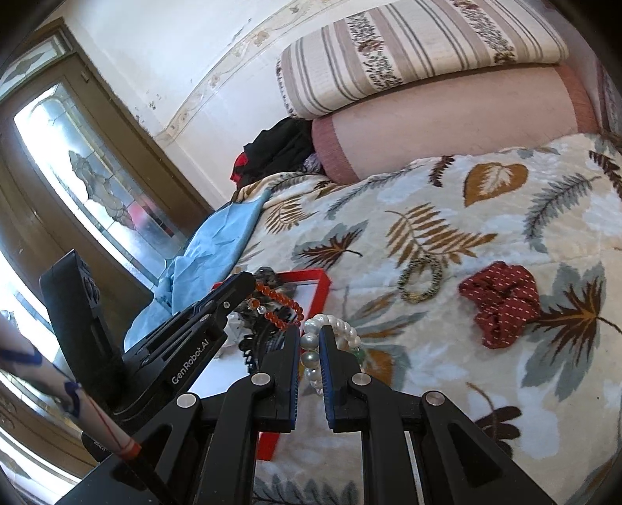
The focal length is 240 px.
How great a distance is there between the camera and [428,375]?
18.9 cm

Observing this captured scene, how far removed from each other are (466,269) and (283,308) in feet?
0.774

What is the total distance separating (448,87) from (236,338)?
63.4 centimetres

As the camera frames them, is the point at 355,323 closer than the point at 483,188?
Yes

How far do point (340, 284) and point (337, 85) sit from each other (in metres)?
0.423

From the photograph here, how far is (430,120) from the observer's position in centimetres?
42.3

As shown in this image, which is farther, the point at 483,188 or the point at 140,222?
the point at 140,222

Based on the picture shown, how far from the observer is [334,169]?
0.626 meters

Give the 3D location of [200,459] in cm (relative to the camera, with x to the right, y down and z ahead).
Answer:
(-3.3, 6.1, 4.5)

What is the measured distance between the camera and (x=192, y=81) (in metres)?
0.805

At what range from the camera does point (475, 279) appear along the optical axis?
0.205m

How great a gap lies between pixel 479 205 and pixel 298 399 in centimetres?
36.2

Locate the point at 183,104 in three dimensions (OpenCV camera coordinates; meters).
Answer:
(-0.622, -0.755, 0.910)

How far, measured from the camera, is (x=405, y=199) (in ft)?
1.321

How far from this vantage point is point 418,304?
0.252 m

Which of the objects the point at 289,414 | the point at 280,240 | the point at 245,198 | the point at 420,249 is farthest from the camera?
the point at 245,198

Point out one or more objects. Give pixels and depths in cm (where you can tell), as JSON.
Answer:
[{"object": "tray", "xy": [321, 286], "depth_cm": 32.9}, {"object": "leaf-print blanket", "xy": [487, 234], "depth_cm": 25.3}, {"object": "white pearl bracelet", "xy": [310, 357]}, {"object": "door", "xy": [94, 186]}]

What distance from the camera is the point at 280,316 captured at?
305mm
